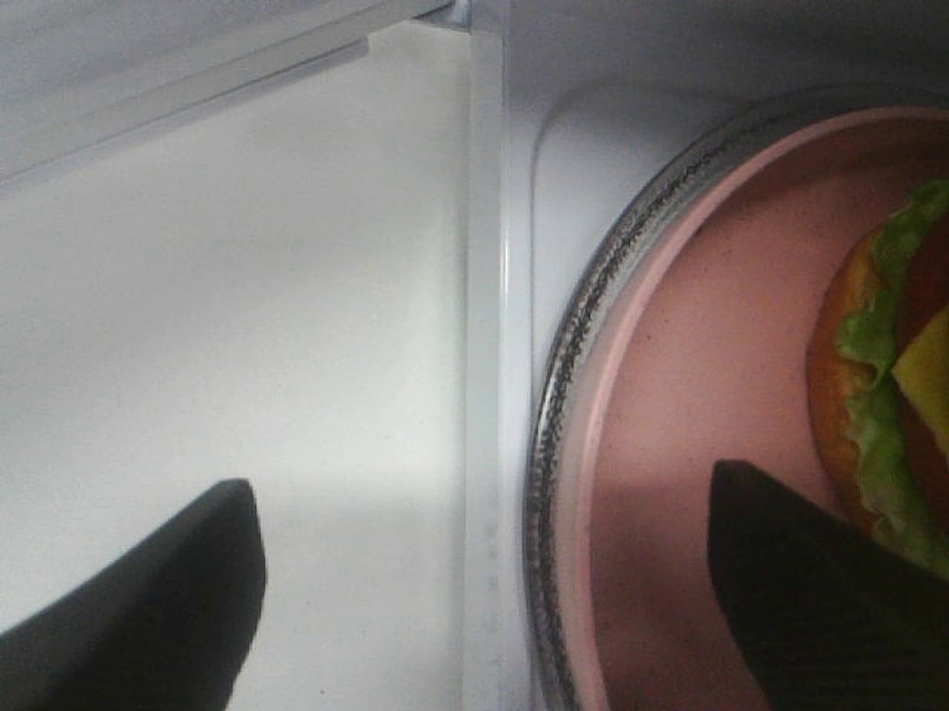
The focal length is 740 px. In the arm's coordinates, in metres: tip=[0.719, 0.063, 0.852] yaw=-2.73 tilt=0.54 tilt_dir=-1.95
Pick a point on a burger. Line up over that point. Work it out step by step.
Burger: pixel (890, 372)
Spot straight below the gripper: (328, 440)
Error right in the picture ≈ 0.098 m
Error up in the picture ≈ 0.023 m
Picture right, in the arm's axes = (cos(yaw), sin(yaw)) = (cos(-2.73), sin(-2.73)) = (-0.916, -0.400)
Picture up, in the arm's axes = (-sin(yaw), cos(yaw)) = (0.400, -0.916)
Move = error right × picture right + error up × picture up = 0.098 × (-0.916, -0.400) + 0.023 × (0.400, -0.916) = (-0.081, -0.060) m
New position = tip + move = (0.719, 0.063) + (-0.081, -0.060) = (0.638, 0.003) m
Distance to move = √((-0.081)² + (-0.060)²) = 0.101 m
Lined up before the move (within 0.02 m)? 0.101 ≥ 0.02, so no
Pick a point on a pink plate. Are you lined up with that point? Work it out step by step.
Pink plate: pixel (697, 416)
Spot straight below the gripper: (328, 440)
Error right in the picture ≈ 0.076 m
Error up in the picture ≈ 0.010 m
Picture right, in the arm's axes = (cos(yaw), sin(yaw)) = (cos(-2.73), sin(-2.73)) = (-0.916, -0.400)
Picture up, in the arm's axes = (-sin(yaw), cos(yaw)) = (0.400, -0.916)
Move = error right × picture right + error up × picture up = 0.076 × (-0.916, -0.400) + 0.010 × (0.400, -0.916) = (-0.066, -0.040) m
New position = tip + move = (0.719, 0.063) + (-0.066, -0.040) = (0.653, 0.023) m
Distance to move = √((-0.066)² + (-0.040)²) = 0.077 m
Lined up (within 0.02 m)? 0.077 ≥ 0.02, so no
